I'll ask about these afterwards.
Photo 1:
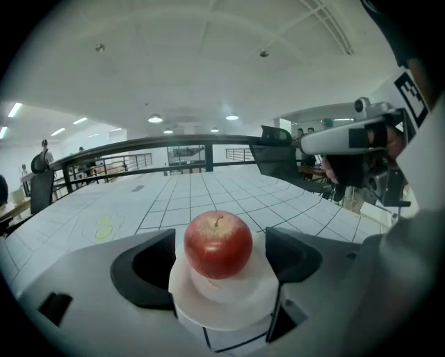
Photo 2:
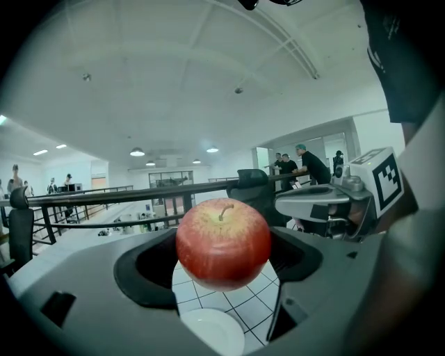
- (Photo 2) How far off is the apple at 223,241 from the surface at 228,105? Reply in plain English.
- Roughly 416.7 centimeters.
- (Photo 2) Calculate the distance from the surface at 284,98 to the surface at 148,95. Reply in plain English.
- Around 400.5 centimeters, point to point.
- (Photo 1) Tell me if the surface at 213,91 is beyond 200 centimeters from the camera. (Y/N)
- Y
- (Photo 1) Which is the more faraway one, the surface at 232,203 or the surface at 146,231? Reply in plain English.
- Probably the surface at 232,203.
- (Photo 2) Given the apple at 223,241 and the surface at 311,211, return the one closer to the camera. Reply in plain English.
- the apple at 223,241
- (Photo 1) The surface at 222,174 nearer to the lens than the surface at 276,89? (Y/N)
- Y
